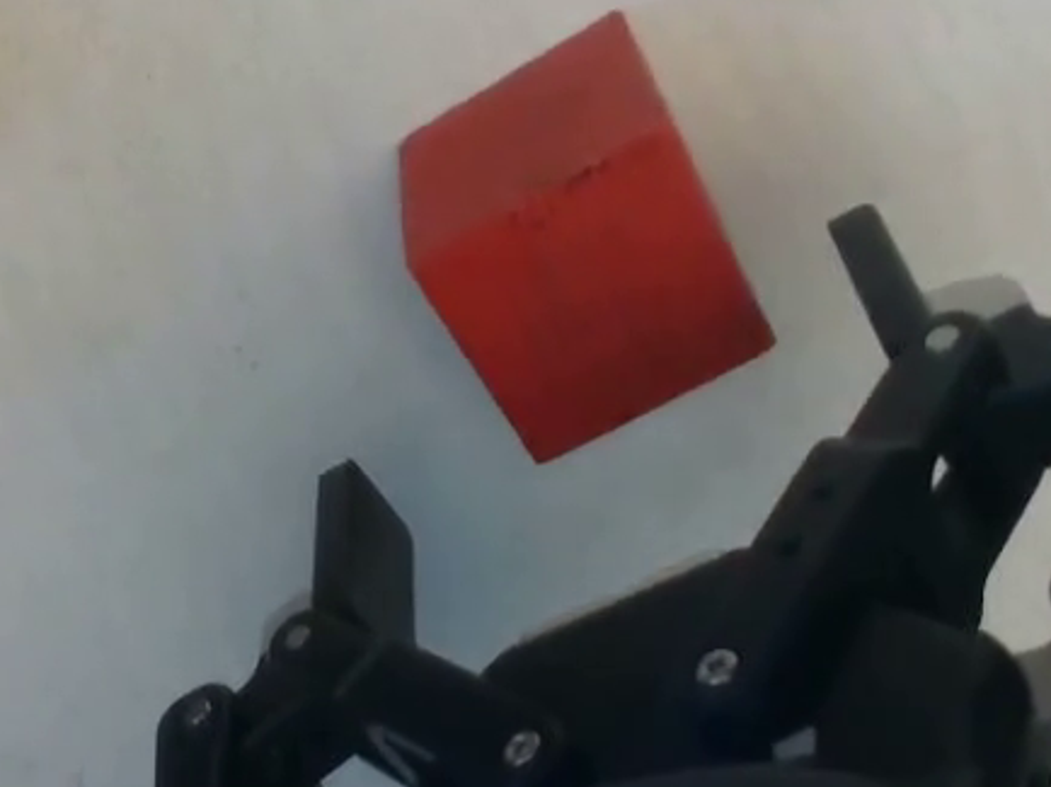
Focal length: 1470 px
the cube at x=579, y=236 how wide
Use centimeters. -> 4.7 cm
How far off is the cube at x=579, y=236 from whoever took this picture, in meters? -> Around 0.243 m.
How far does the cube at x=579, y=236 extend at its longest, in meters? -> Roughly 0.067 m at its longest.
